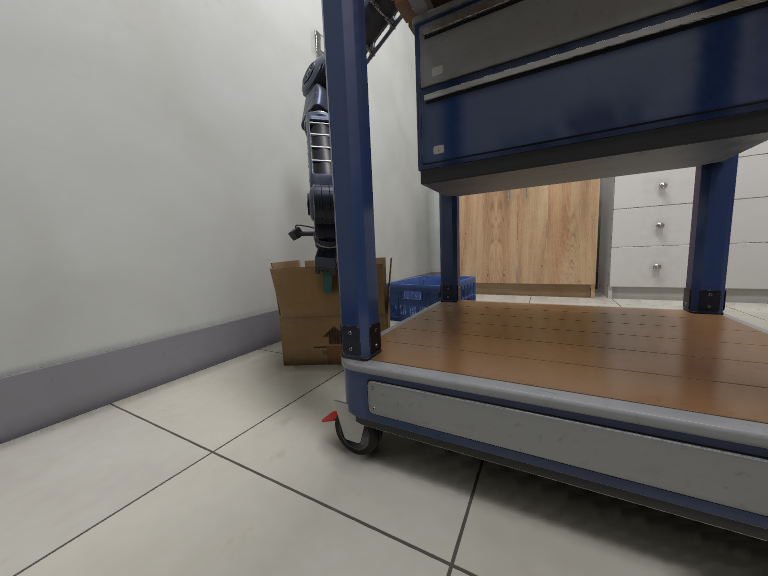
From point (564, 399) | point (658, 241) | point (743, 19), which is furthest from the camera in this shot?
point (658, 241)

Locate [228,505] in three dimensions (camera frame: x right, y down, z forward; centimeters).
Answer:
(-20.1, 28.1, 38.5)

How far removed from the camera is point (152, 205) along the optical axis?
74.4 centimetres

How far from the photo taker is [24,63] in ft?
1.83

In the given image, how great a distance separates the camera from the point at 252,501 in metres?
0.39

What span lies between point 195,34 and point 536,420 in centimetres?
119.9

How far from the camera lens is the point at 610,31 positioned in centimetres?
47.6

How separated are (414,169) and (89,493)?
2214 millimetres

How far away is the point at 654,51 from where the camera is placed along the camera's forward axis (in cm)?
45.3

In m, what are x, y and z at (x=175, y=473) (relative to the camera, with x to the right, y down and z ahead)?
(-0.312, 0.278, 0.446)

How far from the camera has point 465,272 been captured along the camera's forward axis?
1972 millimetres

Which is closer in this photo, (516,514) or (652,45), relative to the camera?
(516,514)

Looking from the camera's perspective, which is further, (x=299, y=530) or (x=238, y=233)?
(x=238, y=233)

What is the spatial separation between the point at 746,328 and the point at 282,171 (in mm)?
1262

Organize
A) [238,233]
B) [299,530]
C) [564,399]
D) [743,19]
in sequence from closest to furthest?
[564,399]
[299,530]
[743,19]
[238,233]

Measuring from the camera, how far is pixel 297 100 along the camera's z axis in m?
1.16

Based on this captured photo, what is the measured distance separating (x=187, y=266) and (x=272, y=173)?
451 millimetres

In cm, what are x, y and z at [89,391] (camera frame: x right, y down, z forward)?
(-63.5, 22.3, 64.2)

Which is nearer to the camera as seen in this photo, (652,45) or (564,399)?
(564,399)

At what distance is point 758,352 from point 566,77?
49.7 centimetres

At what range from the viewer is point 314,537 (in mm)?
336

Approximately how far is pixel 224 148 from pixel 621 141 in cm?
98.7

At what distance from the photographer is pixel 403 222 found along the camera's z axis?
2.04m
